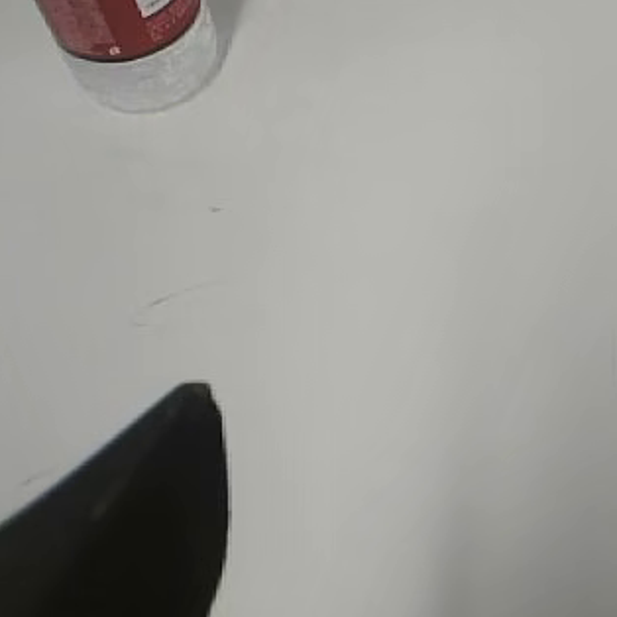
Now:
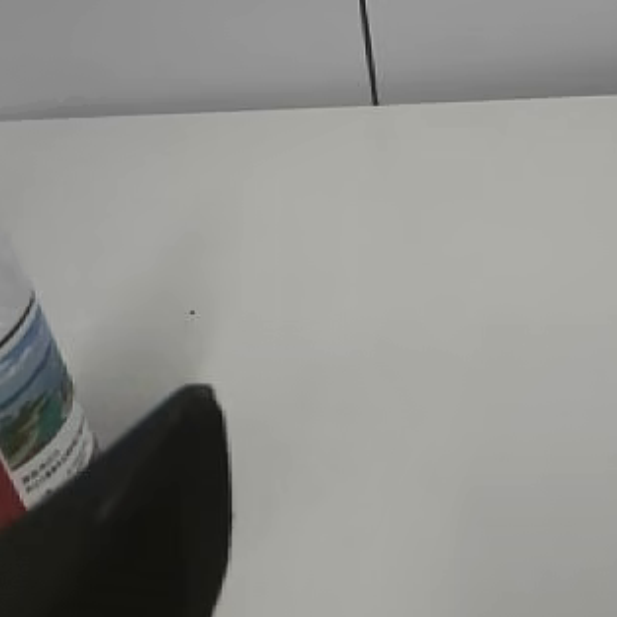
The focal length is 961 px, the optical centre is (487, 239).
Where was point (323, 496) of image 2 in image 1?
[388, 42]
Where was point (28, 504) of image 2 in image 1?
[139, 3]
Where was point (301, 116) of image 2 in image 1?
out of view
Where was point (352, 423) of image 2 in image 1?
out of view
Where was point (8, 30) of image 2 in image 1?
out of view
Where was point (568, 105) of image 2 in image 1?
out of view
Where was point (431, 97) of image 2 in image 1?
out of view
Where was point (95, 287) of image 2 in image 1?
out of view
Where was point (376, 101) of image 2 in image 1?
out of view
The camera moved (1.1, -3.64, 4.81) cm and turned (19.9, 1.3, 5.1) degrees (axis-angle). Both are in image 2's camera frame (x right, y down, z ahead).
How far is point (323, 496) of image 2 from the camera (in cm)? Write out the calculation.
Same point in image 1: (388, 42)
Lens distortion: small
Without the rotation = (388, 42) rotated by (-19.9, -1.3, -5.1) degrees = (365, 390)
Shift in y = 390 - 496 = -106 px
Pixels from centre = 390 - 239 = 151 px
Depth = (focal length × move down - pixels from centre × move ahead) / shift = (961 × (-3.64) - 151 × 4.81) / (-106) = (-3498.04 - 726.31) / (-106) = -4224.35 / (-106) = 39.9 cm
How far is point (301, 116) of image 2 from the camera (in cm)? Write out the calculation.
Same point in image 1: out of view, so can't triangulate
Estimated depth ≈ 67.0 cm
